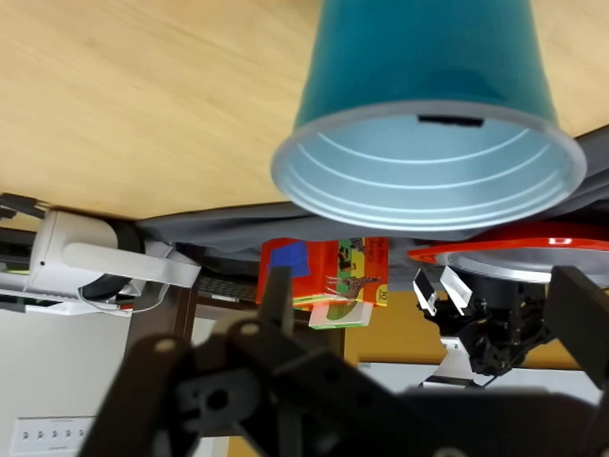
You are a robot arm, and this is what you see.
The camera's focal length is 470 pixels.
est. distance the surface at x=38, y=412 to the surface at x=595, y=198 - 191 cm
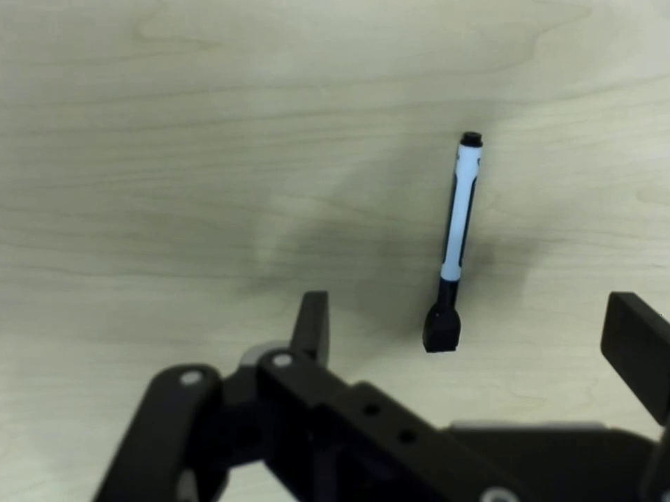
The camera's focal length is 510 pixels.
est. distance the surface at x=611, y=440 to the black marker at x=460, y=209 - 16 cm
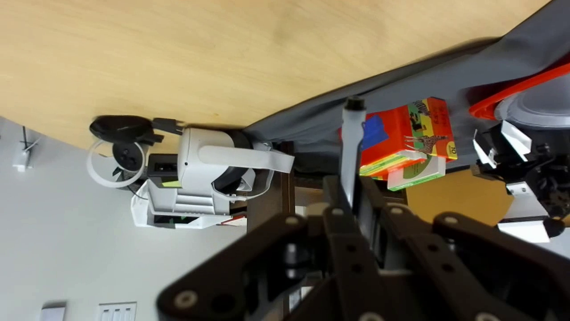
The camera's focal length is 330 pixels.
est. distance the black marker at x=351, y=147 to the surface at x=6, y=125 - 192 cm
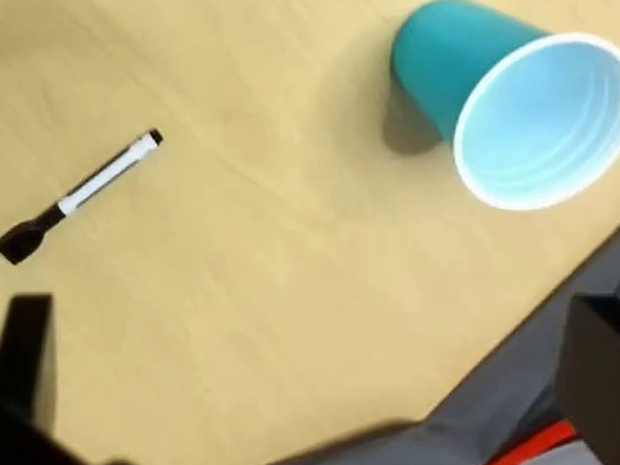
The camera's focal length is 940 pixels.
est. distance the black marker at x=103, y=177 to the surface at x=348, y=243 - 19 cm
